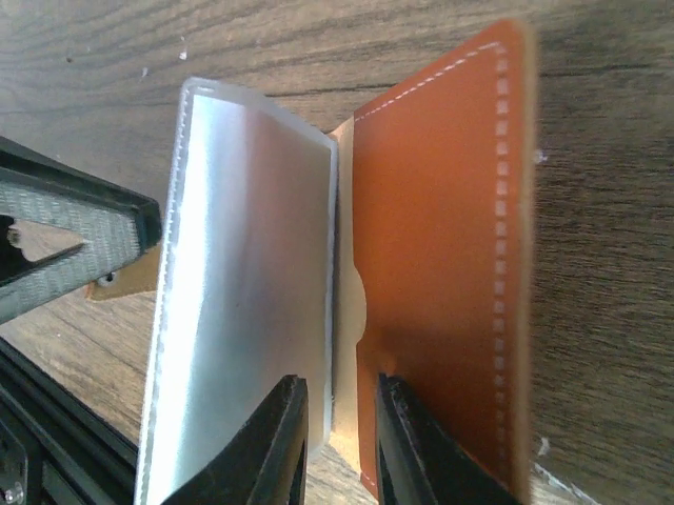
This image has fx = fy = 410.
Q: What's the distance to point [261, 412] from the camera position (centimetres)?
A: It's roughly 7.3 centimetres from the lens.
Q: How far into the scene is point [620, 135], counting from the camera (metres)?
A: 0.092 metres from the camera.
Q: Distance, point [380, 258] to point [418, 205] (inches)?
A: It's about 0.8 inches.
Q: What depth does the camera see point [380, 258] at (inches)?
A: That's 4.5 inches.
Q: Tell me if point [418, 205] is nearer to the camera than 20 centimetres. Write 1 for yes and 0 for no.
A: 1
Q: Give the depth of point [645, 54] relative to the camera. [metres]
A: I'd say 0.090 metres.
